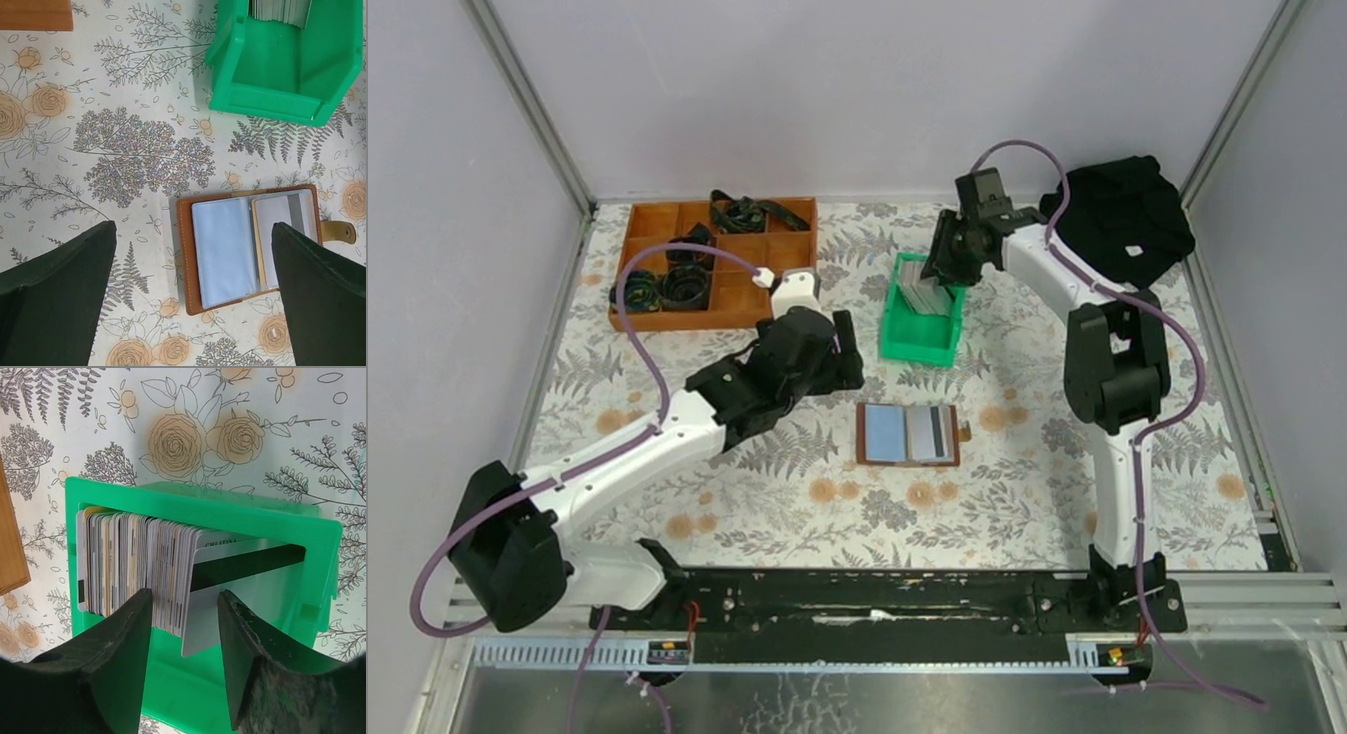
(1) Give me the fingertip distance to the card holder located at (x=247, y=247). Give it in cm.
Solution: 17.5 cm
